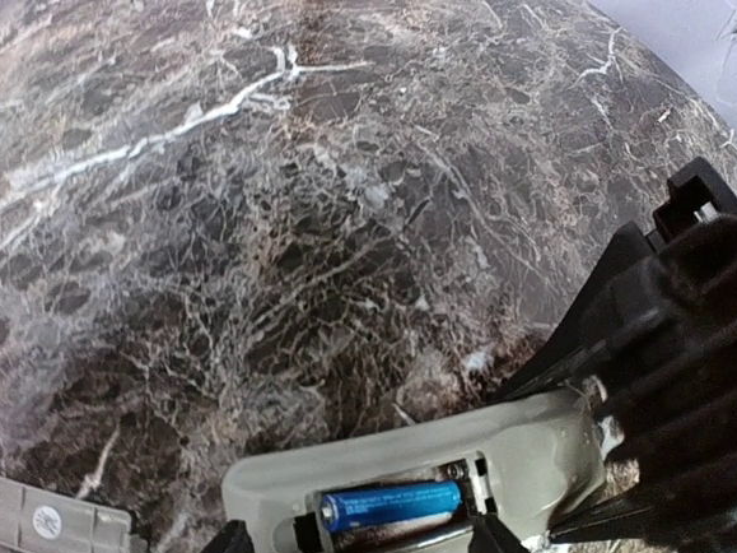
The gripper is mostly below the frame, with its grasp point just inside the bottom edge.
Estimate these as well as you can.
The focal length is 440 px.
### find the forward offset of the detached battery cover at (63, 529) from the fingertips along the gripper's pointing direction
Roughly 0.007 m ahead of the tips.

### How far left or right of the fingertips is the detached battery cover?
0.097 m left to line up with the detached battery cover.

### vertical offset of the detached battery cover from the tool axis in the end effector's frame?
Go 0.023 m down.

